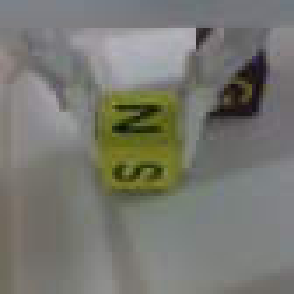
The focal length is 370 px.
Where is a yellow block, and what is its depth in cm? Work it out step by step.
Location: (138, 141)
Endpoints: (99, 140), (176, 140)
Apparent span = 176 - 99 = 77 px
Real span ~ 3.5 cm
Distance = focal length * real span / apparent span = 370 * 3.5 / 77 = 16.8 cm
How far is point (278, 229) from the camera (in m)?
0.152
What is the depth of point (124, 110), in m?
0.172
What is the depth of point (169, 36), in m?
0.229
